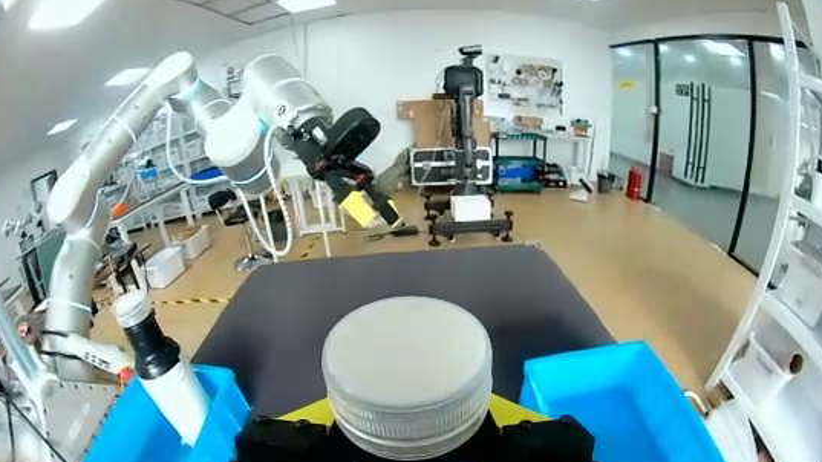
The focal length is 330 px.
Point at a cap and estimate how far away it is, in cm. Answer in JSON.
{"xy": [409, 366], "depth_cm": 7.5}
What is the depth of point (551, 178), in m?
3.885
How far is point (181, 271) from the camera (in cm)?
229.6
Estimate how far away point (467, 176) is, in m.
2.499
